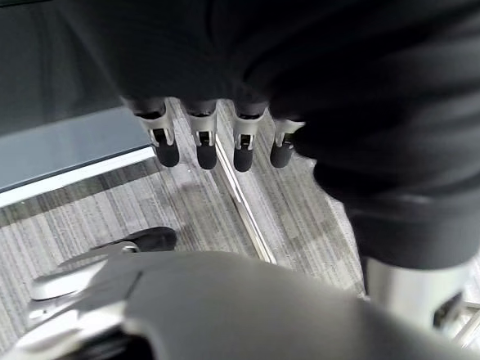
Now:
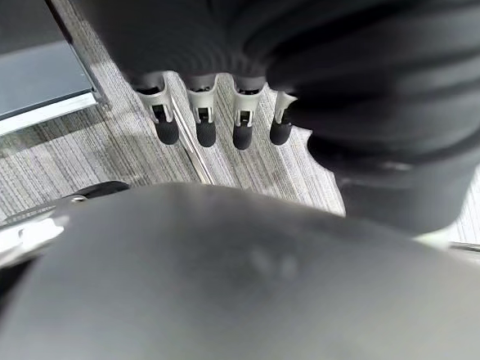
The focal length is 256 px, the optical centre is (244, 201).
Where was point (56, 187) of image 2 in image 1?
[109, 231]
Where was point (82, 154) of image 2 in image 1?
[136, 201]
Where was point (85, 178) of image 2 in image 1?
[136, 223]
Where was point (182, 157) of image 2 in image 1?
[228, 205]
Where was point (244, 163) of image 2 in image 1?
[290, 211]
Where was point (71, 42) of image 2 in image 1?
hidden
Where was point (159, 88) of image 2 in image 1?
moved
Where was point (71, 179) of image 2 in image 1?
[124, 224]
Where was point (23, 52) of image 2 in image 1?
[97, 113]
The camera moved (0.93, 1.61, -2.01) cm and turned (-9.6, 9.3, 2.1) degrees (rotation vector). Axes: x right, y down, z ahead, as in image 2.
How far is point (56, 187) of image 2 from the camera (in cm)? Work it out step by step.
Same point in image 1: (109, 231)
Lens distortion: small
Corrected for the turn = (109, 231) rotated by (9.6, -9.3, -2.1) degrees = (52, 195)
Parallax in y = 195 - 187 = 8 px, too small to triangulate
Depth by eye ≈ 50.8 cm
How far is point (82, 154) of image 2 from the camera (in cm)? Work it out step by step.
Same point in image 1: (136, 201)
Lens distortion: small
Corrected for the turn = (136, 201) rotated by (9.6, -9.3, -2.1) degrees = (80, 161)
Parallax in y = 161 - 154 = 7 px, too small to triangulate
Depth by eye ≈ 52.9 cm
